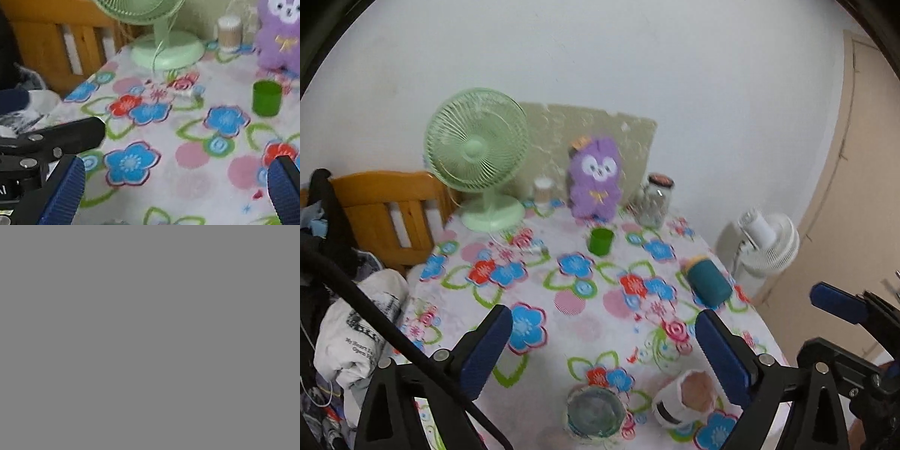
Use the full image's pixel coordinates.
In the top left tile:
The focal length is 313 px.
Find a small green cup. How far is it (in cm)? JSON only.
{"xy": [266, 97], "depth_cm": 50.2}
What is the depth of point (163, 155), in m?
0.465
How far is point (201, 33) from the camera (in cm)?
79.8
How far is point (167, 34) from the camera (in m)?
0.711
